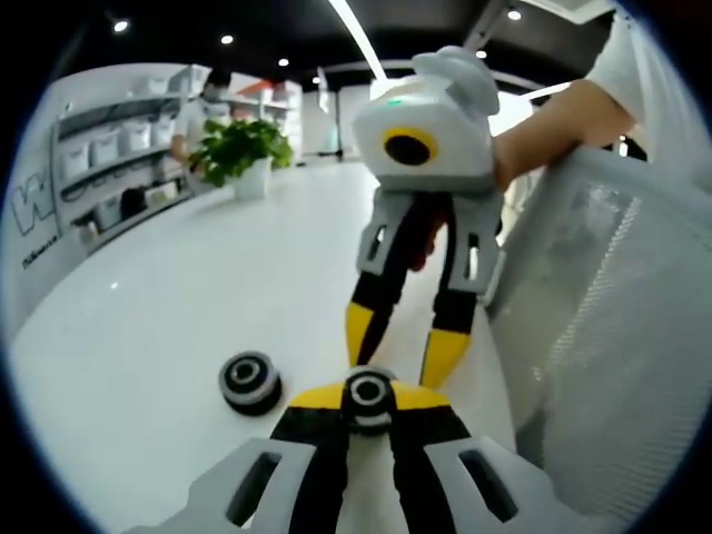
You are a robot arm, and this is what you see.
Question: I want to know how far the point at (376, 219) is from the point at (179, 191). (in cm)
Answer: 282 centimeters

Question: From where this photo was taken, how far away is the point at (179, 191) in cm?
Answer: 192 centimeters

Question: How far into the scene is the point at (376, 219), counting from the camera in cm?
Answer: 16 centimeters

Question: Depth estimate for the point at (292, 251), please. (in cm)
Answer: 32 centimeters

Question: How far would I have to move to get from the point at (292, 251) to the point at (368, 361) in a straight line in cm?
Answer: 22 centimeters

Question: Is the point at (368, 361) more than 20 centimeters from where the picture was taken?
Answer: no

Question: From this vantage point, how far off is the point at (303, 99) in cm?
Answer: 388 centimeters

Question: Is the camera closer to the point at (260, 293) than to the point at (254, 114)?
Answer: yes

